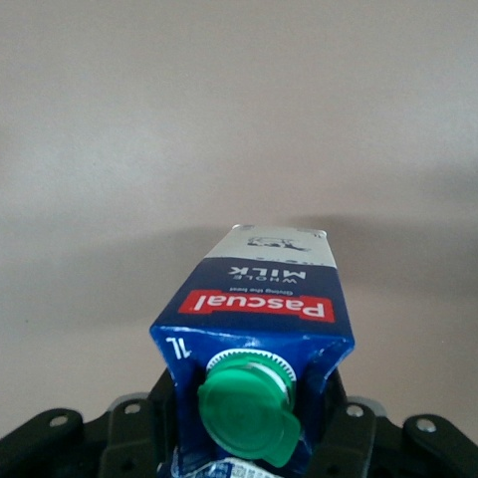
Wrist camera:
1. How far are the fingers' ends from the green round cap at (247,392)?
around 1.8 in
